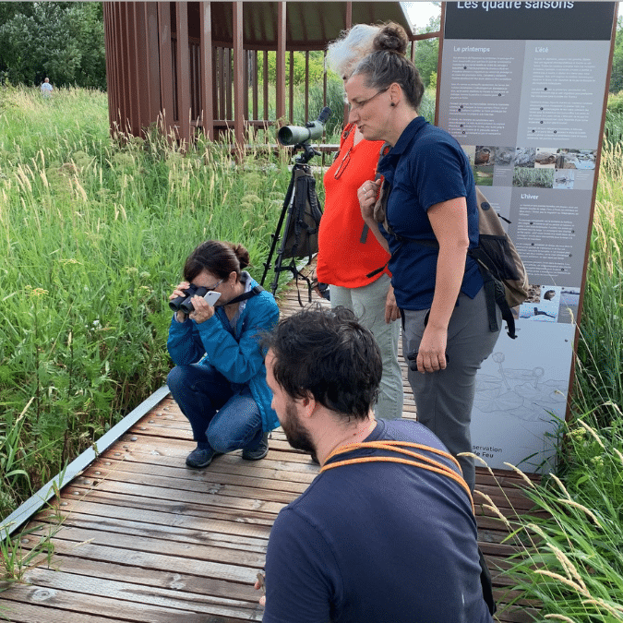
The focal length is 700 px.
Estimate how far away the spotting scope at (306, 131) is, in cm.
443.0
